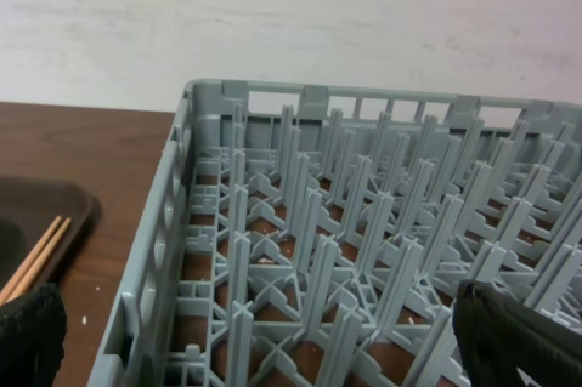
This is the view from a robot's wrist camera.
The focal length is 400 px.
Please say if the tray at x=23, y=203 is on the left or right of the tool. Left!
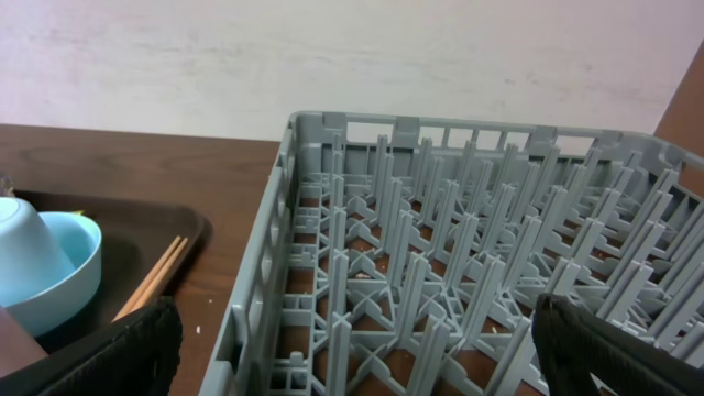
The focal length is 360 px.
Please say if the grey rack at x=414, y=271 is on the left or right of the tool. Right!
